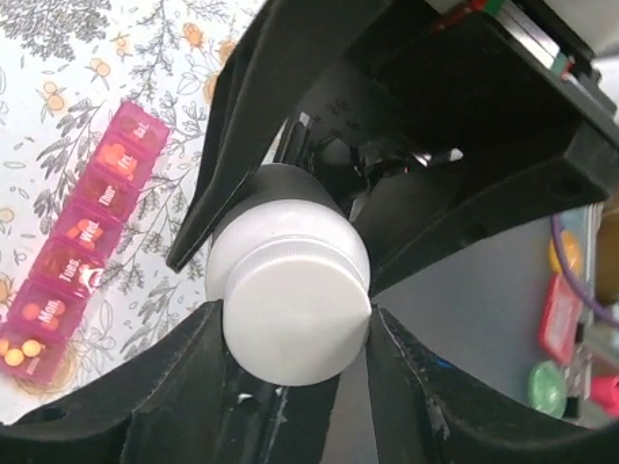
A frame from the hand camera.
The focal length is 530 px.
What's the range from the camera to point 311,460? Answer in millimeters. 440 millimeters.
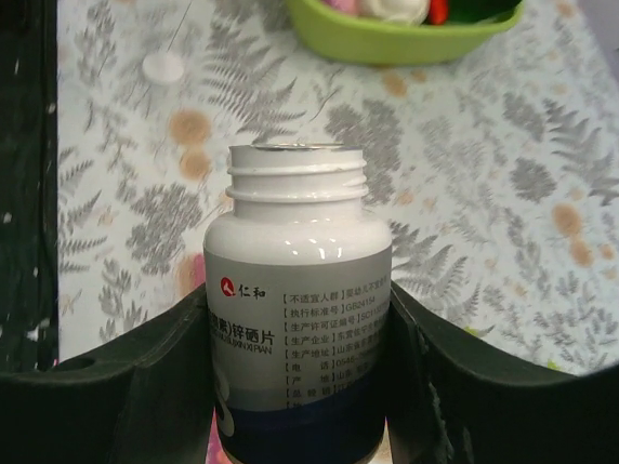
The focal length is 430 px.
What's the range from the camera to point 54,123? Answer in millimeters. 376 millimeters.
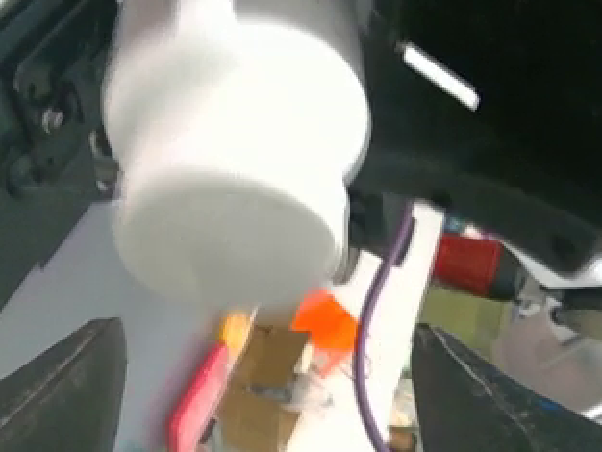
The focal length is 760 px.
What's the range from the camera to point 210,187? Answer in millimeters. 118 millimeters.
